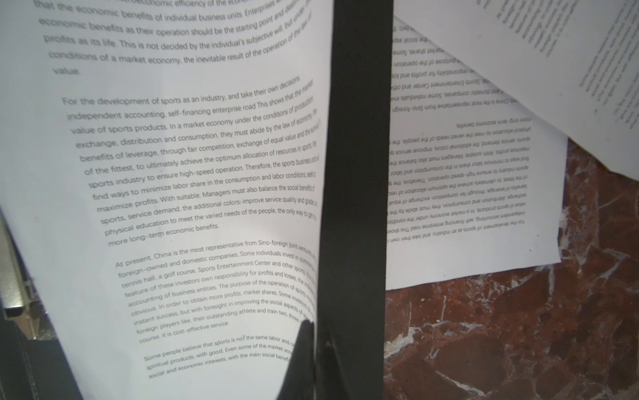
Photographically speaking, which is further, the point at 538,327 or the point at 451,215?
the point at 538,327

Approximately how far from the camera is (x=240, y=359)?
0.160 meters

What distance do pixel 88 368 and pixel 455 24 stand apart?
313 mm

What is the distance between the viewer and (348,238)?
0.157 meters

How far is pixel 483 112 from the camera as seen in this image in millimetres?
154

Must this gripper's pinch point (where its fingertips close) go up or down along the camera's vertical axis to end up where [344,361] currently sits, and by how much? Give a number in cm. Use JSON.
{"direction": "down", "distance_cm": 6.4}

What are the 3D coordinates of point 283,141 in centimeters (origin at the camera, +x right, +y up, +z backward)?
(-1.8, 3.5, -14.1)

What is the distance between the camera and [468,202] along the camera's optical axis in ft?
0.540

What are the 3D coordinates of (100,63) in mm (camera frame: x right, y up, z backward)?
(-112, 69, -120)

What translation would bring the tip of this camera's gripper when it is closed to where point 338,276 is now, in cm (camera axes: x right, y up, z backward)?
(2.0, 0.0, -6.7)

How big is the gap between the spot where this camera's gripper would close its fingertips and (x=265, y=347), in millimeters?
88

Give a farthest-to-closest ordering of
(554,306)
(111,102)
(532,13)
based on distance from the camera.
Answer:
(554,306)
(532,13)
(111,102)

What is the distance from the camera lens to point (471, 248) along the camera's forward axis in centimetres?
17.1

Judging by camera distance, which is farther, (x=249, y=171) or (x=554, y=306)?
(x=554, y=306)

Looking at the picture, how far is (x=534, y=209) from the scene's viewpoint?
173 mm

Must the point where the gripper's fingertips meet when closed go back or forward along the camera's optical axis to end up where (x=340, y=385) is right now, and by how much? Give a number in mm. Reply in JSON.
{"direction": "back", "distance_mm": 33}

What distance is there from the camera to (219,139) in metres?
0.135

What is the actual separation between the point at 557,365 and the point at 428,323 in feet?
0.465

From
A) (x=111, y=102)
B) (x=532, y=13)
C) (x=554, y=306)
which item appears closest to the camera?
(x=111, y=102)

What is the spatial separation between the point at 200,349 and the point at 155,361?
0.096 ft

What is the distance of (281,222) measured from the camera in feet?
0.488

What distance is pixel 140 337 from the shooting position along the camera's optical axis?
14.7cm

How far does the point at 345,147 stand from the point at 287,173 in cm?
4.1

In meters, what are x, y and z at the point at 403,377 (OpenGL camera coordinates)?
(0.075, -0.134, -0.184)

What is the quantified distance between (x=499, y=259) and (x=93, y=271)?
28.2 cm

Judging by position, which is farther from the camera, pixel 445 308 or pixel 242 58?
pixel 445 308

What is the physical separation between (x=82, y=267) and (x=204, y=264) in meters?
0.069
